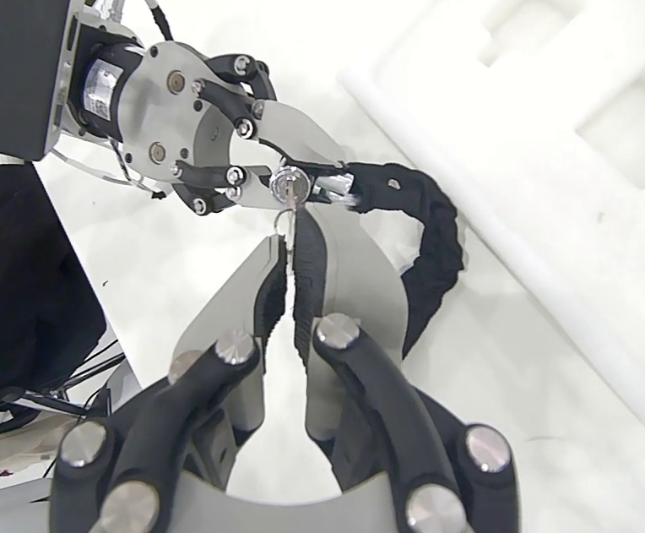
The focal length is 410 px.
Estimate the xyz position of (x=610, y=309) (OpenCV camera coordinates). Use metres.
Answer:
(0.158, 0.025, 0.227)

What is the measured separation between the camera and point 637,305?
0.222 metres

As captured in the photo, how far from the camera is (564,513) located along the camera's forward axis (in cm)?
27.0

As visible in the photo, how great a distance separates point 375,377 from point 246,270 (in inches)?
1.95

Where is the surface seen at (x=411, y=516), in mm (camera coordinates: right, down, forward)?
(12, 36, 59)

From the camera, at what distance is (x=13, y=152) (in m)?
0.136

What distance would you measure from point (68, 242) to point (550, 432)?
655mm

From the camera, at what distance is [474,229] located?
0.876 feet

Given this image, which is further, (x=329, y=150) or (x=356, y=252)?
(x=329, y=150)

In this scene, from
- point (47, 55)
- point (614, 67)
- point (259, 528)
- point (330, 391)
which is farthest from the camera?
point (614, 67)

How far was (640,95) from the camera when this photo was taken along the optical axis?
0.727ft

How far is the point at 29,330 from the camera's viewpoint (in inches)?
22.61

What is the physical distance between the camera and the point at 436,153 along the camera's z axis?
263 mm

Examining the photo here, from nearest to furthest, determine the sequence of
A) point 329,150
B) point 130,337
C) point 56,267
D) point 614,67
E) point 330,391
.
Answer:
point 330,391 < point 329,150 < point 614,67 < point 130,337 < point 56,267

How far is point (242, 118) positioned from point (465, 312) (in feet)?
0.668

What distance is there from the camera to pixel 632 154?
0.229m

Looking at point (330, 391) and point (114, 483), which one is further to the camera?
point (330, 391)

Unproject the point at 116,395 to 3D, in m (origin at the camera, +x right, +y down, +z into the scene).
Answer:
(-0.419, 0.263, 0.796)

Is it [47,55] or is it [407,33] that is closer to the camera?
[47,55]

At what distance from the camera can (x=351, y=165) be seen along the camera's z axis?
0.218m

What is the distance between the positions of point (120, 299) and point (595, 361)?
1.475 ft

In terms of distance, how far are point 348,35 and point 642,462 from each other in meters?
0.367

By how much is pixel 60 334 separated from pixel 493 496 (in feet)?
2.468
